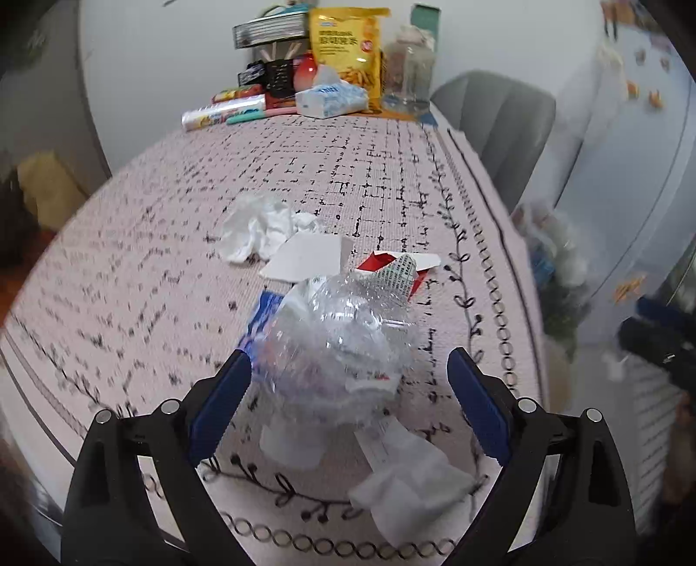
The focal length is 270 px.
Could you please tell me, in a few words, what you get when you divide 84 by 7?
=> It is twelve
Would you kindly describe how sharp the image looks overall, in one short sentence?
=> The image looks rather soft and slightly blurry.
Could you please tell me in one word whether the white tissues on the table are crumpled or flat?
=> Crumpled
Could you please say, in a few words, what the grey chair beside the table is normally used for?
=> Sitting on
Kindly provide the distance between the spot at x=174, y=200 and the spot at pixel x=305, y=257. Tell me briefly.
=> Somewhere around 0.223 m.
